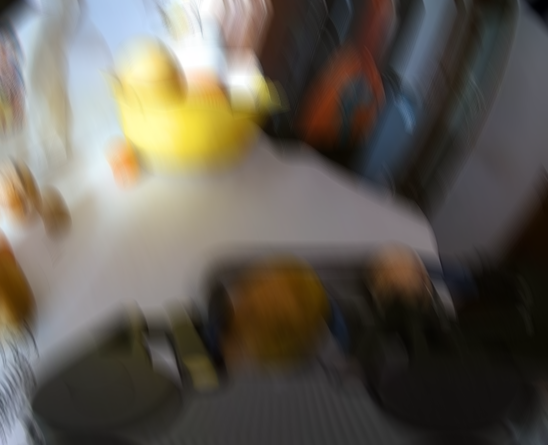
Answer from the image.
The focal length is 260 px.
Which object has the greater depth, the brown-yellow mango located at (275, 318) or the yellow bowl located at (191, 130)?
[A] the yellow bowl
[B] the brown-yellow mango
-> [A] the yellow bowl
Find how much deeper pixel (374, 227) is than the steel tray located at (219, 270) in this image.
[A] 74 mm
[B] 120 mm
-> [B] 120 mm
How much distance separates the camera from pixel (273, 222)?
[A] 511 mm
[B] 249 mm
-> [B] 249 mm
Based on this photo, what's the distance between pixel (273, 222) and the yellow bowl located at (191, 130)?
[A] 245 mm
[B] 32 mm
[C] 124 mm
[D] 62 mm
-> [C] 124 mm
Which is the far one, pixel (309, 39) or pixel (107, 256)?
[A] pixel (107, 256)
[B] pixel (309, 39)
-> [B] pixel (309, 39)
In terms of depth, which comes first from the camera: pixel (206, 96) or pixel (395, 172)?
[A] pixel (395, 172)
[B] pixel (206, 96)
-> [B] pixel (206, 96)
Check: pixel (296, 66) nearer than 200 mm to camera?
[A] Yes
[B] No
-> [B] No
